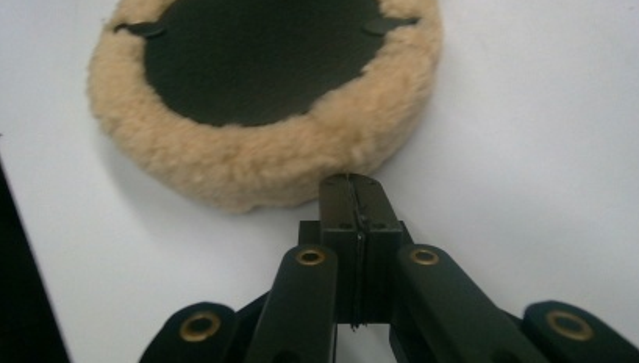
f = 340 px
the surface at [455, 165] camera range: 12 cm
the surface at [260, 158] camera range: 10 cm
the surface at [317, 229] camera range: 8 cm
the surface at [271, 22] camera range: 13 cm
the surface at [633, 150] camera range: 12 cm
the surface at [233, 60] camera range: 12 cm
